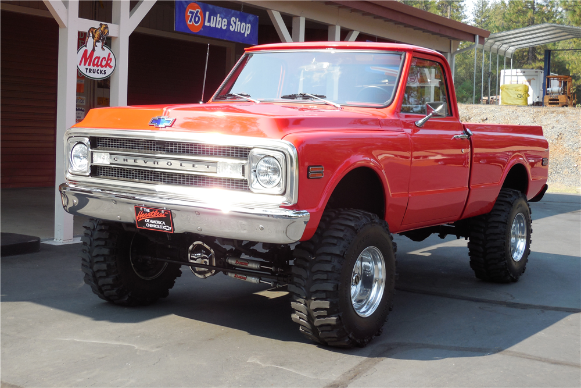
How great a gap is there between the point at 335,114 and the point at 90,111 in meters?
1.83

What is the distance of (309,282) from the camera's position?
389 cm

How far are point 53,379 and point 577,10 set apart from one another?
47.3m

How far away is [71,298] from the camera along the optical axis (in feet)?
17.2

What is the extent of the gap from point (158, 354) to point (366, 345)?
143cm

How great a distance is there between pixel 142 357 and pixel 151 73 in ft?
39.8

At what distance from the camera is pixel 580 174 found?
22234 millimetres

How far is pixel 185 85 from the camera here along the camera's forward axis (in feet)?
53.1

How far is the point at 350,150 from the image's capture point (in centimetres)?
404

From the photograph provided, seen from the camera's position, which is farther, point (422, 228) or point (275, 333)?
point (422, 228)

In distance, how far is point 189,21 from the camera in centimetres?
980

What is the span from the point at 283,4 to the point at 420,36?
6.17 m

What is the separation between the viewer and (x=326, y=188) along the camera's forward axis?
150 inches

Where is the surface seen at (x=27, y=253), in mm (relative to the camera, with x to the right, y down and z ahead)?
(-2948, 671, 6895)

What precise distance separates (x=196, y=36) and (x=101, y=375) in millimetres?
12939

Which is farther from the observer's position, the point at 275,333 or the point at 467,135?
the point at 467,135

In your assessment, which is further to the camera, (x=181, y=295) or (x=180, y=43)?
(x=180, y=43)

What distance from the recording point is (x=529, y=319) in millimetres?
5141

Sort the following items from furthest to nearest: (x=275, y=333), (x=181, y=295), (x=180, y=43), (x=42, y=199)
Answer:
(x=180, y=43) → (x=42, y=199) → (x=181, y=295) → (x=275, y=333)

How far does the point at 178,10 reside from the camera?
31.3 feet

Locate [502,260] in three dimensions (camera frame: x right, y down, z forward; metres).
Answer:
(2.14, 0.67, 6.21)

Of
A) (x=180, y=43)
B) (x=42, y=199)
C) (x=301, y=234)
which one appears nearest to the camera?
(x=301, y=234)

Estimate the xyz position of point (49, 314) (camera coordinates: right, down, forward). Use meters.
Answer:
(-1.87, 0.93, 4.75)
